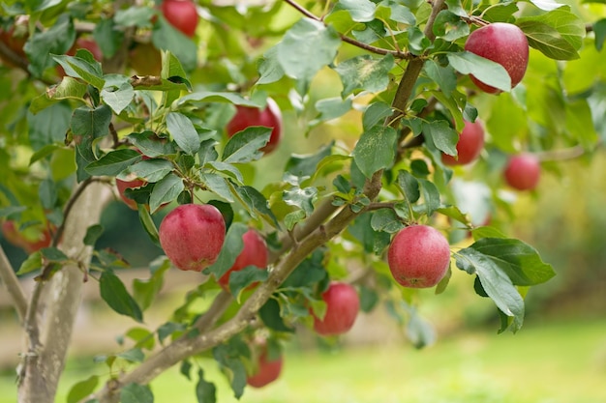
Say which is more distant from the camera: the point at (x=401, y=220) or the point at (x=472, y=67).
point at (x=401, y=220)

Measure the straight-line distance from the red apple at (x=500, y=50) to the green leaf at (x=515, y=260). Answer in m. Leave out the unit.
0.27

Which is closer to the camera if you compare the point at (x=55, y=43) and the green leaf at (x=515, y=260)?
green leaf at (x=515, y=260)

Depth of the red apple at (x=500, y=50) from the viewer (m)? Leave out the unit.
1.25

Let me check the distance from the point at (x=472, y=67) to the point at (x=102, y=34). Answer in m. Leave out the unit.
0.71

